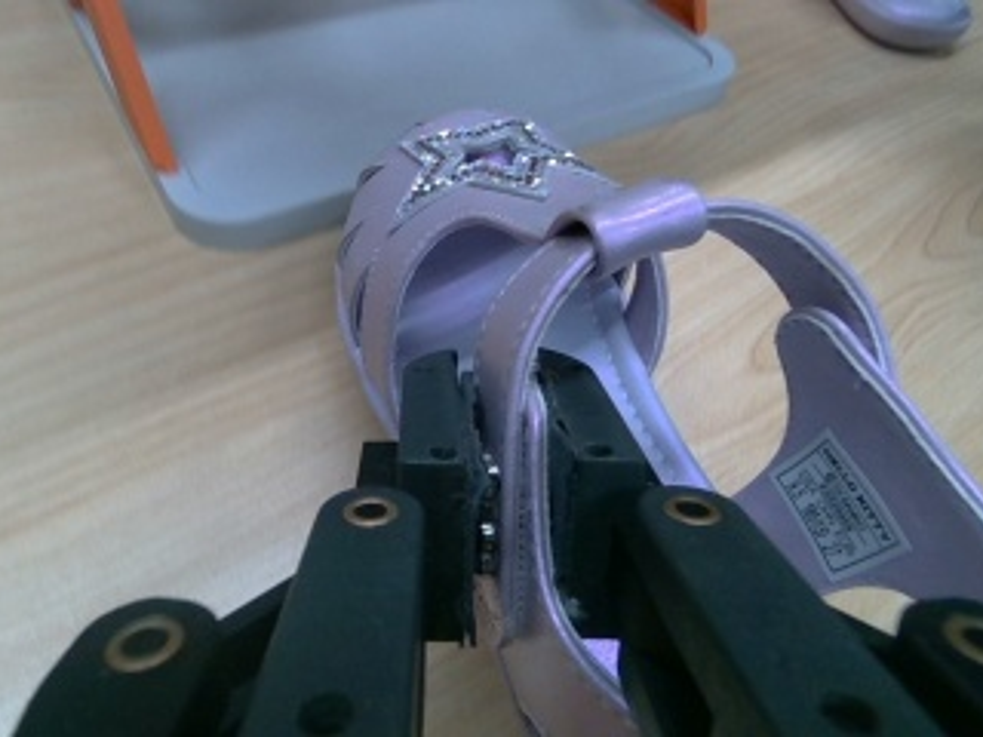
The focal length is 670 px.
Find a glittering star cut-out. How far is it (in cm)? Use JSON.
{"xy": [493, 158], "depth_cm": 14.5}
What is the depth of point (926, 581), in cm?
9.4
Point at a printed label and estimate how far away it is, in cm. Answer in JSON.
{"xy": [834, 499], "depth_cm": 11.6}
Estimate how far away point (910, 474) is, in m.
0.10
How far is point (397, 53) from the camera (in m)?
0.27
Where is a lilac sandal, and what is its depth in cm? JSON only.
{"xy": [548, 280], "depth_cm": 8.8}
